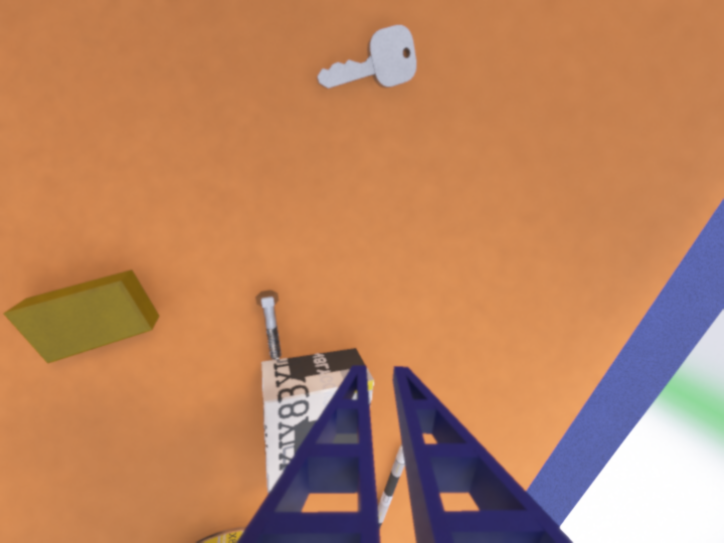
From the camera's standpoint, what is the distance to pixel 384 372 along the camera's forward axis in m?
0.198

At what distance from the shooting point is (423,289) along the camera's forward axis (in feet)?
0.600

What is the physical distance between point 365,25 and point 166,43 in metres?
0.076

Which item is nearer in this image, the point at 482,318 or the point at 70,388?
the point at 70,388

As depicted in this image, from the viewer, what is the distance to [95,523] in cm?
16.1

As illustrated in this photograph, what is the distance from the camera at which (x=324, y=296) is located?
0.524ft

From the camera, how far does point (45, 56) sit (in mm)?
92

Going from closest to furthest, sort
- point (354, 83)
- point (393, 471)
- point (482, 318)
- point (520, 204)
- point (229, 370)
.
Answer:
point (354, 83), point (229, 370), point (520, 204), point (482, 318), point (393, 471)

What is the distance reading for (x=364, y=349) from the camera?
0.604 ft

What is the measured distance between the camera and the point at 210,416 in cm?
16.2

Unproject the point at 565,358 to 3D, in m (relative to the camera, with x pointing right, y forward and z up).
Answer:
(0.198, 0.278, -0.085)

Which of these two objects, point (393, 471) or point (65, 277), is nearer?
point (65, 277)

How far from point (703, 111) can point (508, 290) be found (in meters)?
0.200

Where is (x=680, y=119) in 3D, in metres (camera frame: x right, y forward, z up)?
(0.233, 0.209, 0.112)

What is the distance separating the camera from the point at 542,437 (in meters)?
0.325

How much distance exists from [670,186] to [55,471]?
0.450 m

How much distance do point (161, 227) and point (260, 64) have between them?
77mm
